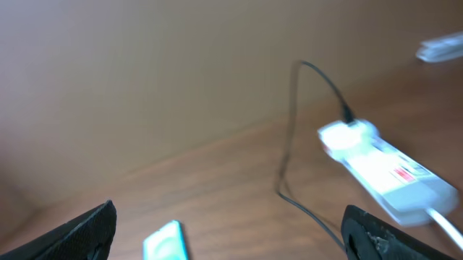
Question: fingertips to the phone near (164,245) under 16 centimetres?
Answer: no

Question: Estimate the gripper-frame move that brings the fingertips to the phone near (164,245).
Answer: 10.8 centimetres to the left, 26.2 centimetres down, 19.8 centimetres forward

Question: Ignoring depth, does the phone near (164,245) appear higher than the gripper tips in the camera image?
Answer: no

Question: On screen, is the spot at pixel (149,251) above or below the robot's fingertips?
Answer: below

